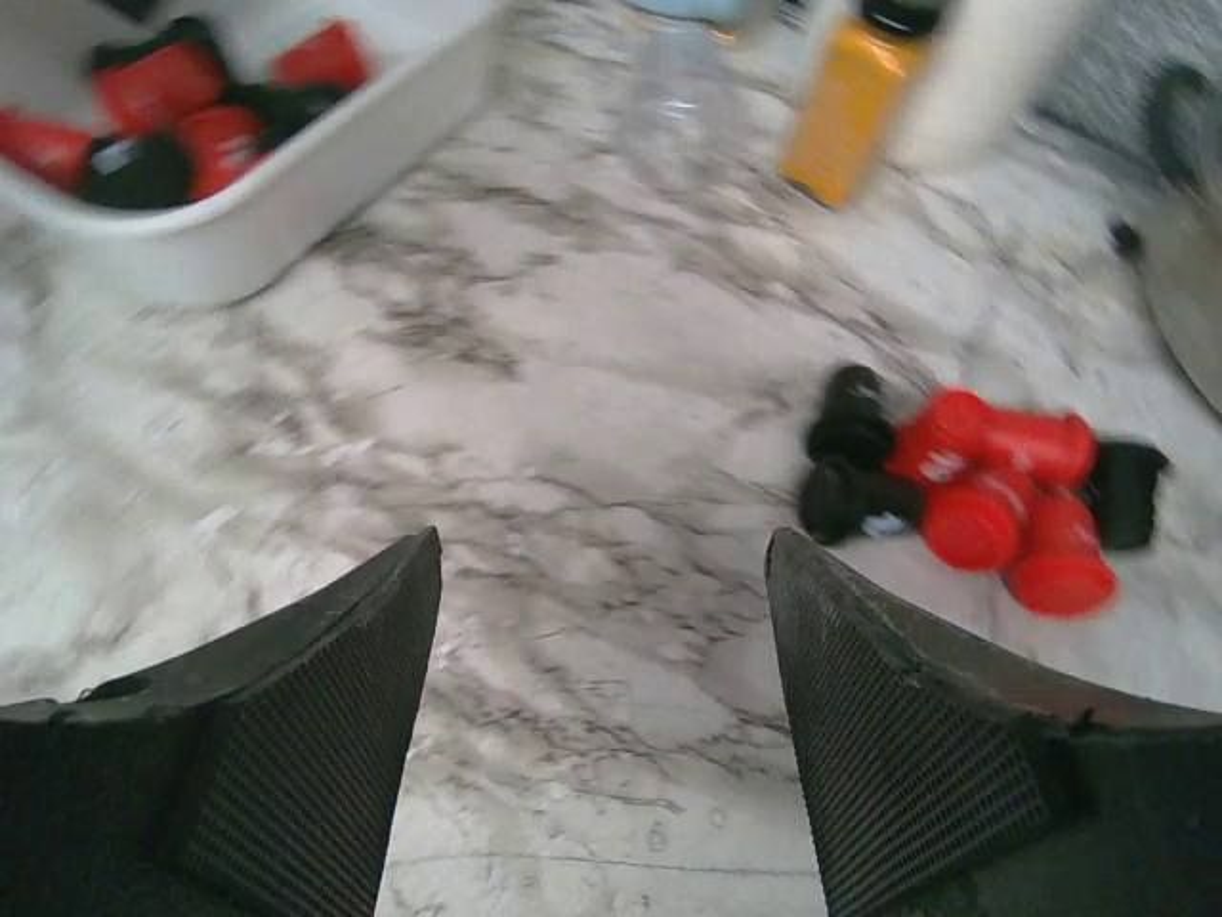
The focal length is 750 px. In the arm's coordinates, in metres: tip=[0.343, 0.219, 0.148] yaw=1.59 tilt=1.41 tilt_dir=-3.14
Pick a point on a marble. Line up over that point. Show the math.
Marble: pixel (562, 363)
Going straight down, the gripper lands at: (563, 709)
Gap right in the image ≈ -0.006 m
Gap up in the image ≈ 0.147 m
Image right, in the arm's axes = (cos(yaw), sin(yaw)) = (cos(1.59), sin(1.59)) = (-0.019, 1.000)
Image up, in the arm's axes = (-sin(yaw), cos(yaw)) = (-1.000, -0.019)
Move = gap right × image right + gap up × image up = -0.006 × (-0.019, 1.000) + 0.147 × (-1.000, -0.019) = (-0.147, -0.009) m
Target = tip + move = (0.343, 0.219) + (-0.147, -0.009) = (0.196, 0.210) m
Distance to move = √((-0.147)² + (-0.009)²) = 0.147 m
Lined up before the move (within 0.02 m)? 0.147 ≥ 0.02, so no
